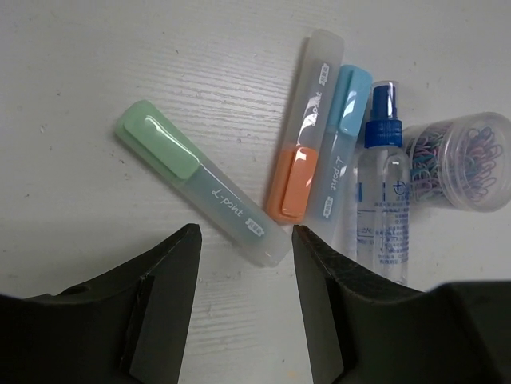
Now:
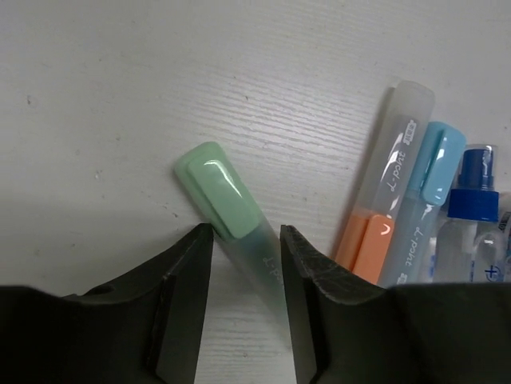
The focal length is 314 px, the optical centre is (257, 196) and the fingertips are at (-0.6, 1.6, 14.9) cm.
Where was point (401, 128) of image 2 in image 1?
[316, 71]
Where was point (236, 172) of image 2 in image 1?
[171, 123]
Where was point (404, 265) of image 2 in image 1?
[329, 189]
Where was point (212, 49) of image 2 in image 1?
[140, 7]
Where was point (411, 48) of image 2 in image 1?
[322, 1]
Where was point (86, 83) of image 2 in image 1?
[19, 42]
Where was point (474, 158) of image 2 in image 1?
[381, 93]
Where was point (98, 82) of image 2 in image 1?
[32, 41]
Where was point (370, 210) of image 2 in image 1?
[295, 144]
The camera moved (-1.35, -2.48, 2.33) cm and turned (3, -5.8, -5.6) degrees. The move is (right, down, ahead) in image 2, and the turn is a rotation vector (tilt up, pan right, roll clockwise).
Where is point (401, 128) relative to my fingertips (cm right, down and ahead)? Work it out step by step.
In image 1: (316, 71)
Lens distortion: small
Corrected for the turn = (316, 71) rotated by (-3, 5.8, 5.6) degrees = (360, 95)
Shift in x = 360 - 401 = -41 px
Pixels from centre = 360 - 257 = 103 px
Depth = (focal length * move right - pixels from centre * move ahead) / shift = (314 * (-1.35) - 103 * 2.33) / (-41) = (-423.9 - 239.99) / (-41) = -663.89 / (-41) = 16.2 cm
Right of the camera = (x - centre x) * depth / focal length = (401 - 257) * 16.2 / 314 = 7.4 cm
Down from the camera = (y - centre y) * depth / focal length = (128 - 196) * 16.2 / 314 = -3.5 cm
Offset = (right, down, depth) - fingertips = (7.4, -3.5, 16.2) - (-0.6, 1.6, 14.9) = (8.0, -5.1, 1.3) cm
Would the fingertips close on that exact spot? no
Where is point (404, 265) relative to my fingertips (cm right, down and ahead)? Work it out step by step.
In image 1: (329, 189)
Lens distortion: small
Corrected for the turn = (329, 189) rotated by (-3, 5.8, 5.6) degrees = (363, 214)
Shift in y = 214 - 265 = -51 px
Pixels from centre = 214 - 196 = 18 px
Depth = (focal length * move down - pixels from centre * move ahead) / shift = (314 * (-2.48) - 18 * 2.33) / (-51) = (-778.72 - 41.94) / (-51) = -820.66 / (-51) = 16.1 cm
Right of the camera = (x - centre x) * depth / focal length = (404 - 257) * 16.1 / 314 = 7.5 cm
Down from the camera = (y - centre y) * depth / focal length = (265 - 196) * 16.1 / 314 = 3.5 cm
Offset = (right, down, depth) - fingertips = (7.5, 3.5, 16.1) - (-0.6, 1.6, 14.9) = (8.1, 1.9, 1.2) cm
Would the fingertips close on that exact spot? no
